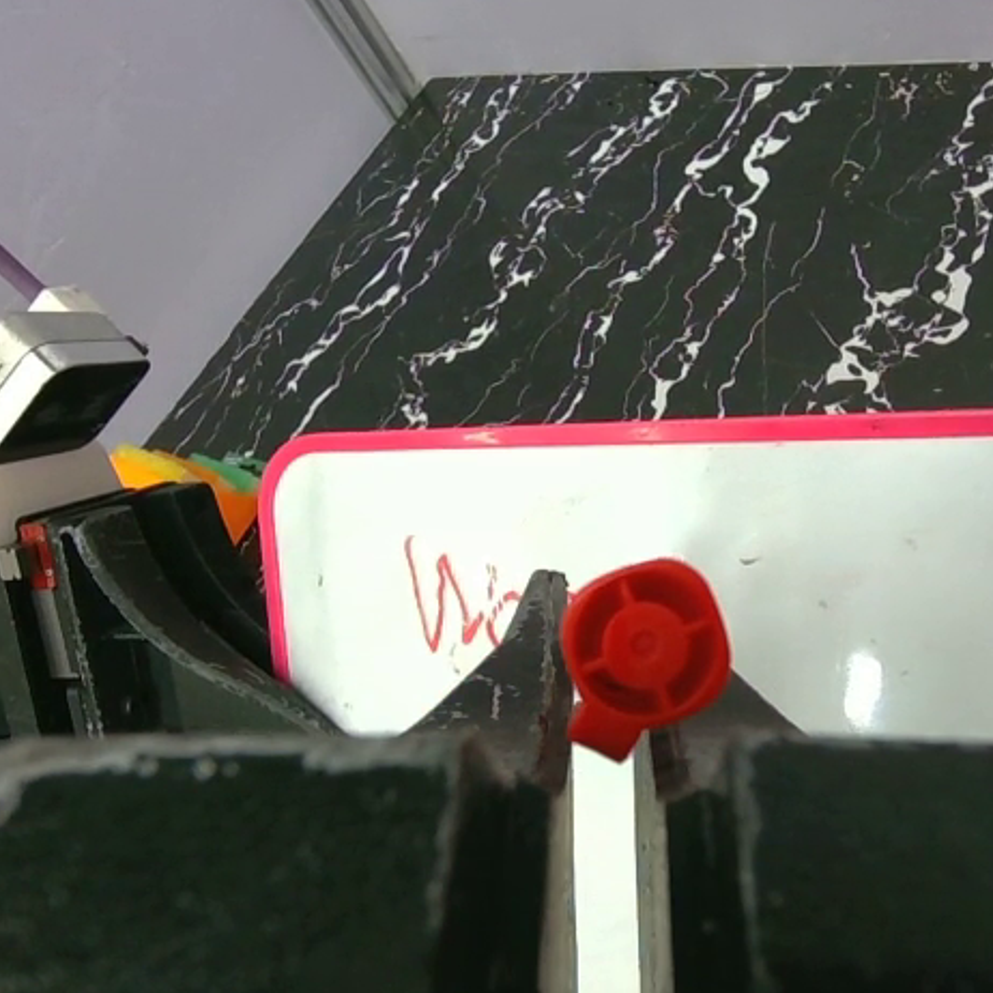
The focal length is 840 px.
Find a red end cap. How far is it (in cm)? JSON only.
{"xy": [648, 652], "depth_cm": 8.1}
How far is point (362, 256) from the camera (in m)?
0.654
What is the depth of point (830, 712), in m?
0.204
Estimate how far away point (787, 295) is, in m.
0.470
